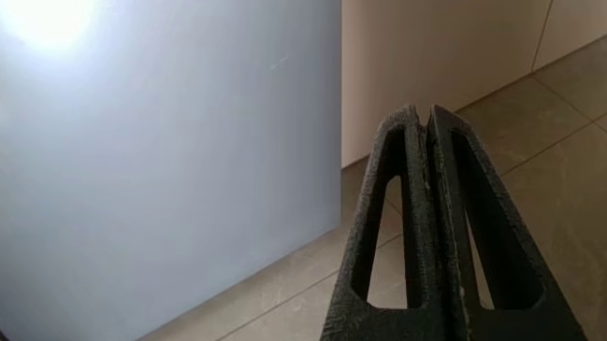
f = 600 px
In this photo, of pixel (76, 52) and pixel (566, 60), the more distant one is pixel (566, 60).
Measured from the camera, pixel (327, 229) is 131 centimetres away.
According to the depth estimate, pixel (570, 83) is 165 centimetres from the camera.
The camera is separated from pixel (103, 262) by 99 centimetres.
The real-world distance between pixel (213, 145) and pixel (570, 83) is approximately 116 centimetres.
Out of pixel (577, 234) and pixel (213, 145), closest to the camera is pixel (213, 145).
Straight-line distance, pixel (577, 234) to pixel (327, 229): 57 centimetres.
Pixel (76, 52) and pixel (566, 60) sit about 146 centimetres from each other.
